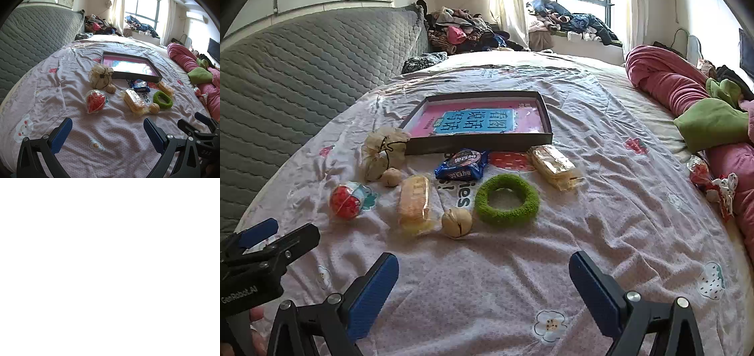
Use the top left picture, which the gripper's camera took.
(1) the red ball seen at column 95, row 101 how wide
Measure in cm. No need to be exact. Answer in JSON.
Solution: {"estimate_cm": 5}
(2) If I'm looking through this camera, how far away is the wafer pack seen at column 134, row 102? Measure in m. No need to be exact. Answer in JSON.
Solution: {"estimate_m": 0.22}
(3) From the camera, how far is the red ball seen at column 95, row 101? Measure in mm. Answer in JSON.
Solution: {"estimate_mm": 196}
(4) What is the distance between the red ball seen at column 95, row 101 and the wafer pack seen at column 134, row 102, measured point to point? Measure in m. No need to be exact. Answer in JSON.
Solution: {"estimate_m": 0.10}
